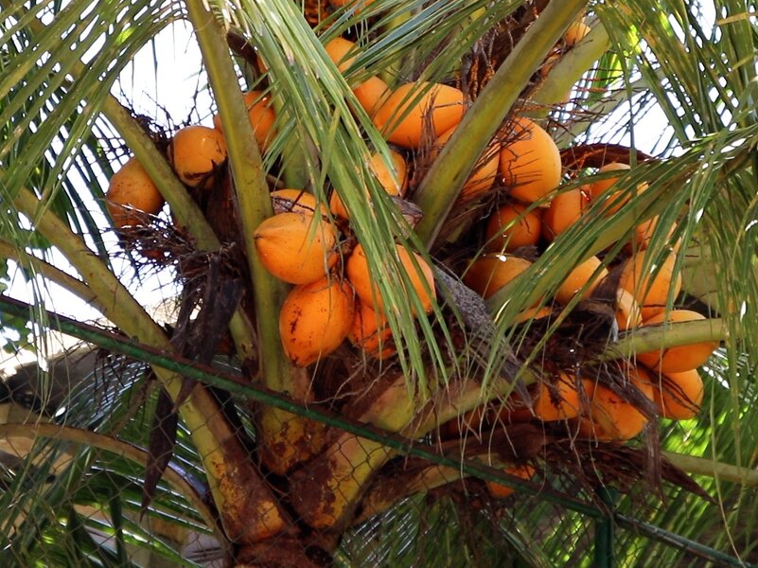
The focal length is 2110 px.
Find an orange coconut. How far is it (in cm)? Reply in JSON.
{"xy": [419, 112], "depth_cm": 460.8}
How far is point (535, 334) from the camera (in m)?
4.56
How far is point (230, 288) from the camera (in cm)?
454.6
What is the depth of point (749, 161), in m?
3.83
